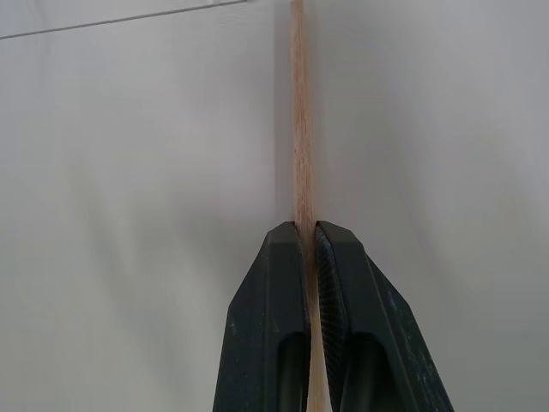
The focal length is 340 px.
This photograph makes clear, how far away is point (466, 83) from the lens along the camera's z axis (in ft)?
0.351

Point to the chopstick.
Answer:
(299,128)

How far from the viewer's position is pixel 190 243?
108mm

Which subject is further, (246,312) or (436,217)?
(436,217)

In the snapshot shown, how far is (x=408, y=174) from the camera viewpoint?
10.1 cm

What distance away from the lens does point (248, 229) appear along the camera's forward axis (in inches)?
4.12

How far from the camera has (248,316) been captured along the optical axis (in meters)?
0.064

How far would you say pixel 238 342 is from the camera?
6.0 centimetres

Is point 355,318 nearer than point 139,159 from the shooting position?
Yes

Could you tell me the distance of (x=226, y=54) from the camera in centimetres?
11.4

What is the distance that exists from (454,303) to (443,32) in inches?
3.32

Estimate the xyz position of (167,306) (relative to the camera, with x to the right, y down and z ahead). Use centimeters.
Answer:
(-3.3, 3.1, 10.7)

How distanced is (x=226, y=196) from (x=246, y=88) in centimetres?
3.6

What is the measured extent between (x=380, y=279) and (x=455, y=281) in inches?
1.60

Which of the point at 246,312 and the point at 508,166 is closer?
the point at 246,312

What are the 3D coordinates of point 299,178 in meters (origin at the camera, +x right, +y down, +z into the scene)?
(0.008, -0.009, 0.102)

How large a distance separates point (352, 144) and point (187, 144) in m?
0.053

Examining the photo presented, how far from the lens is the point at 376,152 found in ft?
0.336
